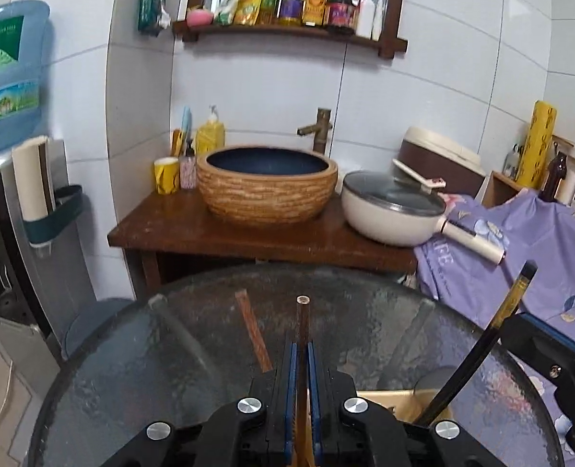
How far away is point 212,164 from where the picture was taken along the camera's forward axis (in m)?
0.82

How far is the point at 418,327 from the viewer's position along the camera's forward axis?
0.47m

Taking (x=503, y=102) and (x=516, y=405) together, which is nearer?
(x=516, y=405)

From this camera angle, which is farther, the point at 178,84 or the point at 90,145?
the point at 178,84

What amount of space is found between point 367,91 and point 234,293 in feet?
2.67

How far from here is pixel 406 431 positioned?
6.3 cm

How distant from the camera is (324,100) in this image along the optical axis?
0.94 m

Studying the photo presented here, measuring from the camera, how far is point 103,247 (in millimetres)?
750

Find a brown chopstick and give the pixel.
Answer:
(302, 328)

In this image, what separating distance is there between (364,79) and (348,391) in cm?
103.1

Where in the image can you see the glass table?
(122, 381)

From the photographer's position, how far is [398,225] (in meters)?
0.65

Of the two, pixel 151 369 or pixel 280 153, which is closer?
pixel 151 369

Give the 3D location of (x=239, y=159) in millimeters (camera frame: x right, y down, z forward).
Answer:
(-151, -234, 895)

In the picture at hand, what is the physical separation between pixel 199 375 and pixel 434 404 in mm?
302

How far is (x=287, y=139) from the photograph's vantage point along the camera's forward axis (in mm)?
1007

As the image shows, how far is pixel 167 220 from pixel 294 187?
0.35 metres

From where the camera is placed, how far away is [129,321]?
419 millimetres

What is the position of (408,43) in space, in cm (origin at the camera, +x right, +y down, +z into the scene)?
(40.5, -68.6, 81.5)
